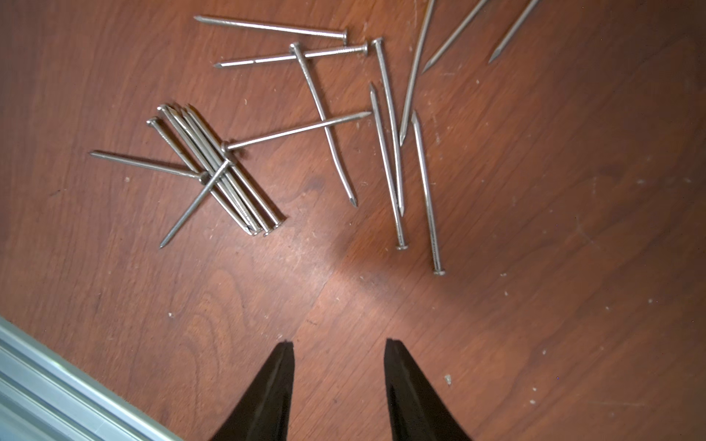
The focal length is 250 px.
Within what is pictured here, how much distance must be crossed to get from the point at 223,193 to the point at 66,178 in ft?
0.319

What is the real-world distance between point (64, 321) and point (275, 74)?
0.689ft

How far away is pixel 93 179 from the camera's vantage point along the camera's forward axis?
0.464 ft

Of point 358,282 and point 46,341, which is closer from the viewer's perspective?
point 358,282

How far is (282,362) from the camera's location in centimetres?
8.2

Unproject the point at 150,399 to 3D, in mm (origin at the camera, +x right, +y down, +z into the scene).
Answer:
(-134, 121, 175)

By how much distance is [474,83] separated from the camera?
0.107 metres

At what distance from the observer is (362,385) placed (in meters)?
0.150

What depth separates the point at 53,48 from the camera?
0.127m

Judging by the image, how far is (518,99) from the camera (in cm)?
10.7

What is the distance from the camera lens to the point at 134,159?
0.444ft

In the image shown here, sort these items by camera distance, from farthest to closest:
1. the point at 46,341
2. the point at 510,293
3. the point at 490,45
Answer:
the point at 46,341 → the point at 510,293 → the point at 490,45

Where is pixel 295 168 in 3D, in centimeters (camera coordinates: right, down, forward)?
(-2.3, -2.2, 12.5)

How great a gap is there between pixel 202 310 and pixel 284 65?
138 millimetres

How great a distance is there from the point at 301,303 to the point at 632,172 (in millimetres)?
167

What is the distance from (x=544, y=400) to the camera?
0.138m

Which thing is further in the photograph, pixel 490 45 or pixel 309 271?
pixel 309 271

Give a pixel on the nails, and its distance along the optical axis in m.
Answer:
(219, 170), 0.127 m
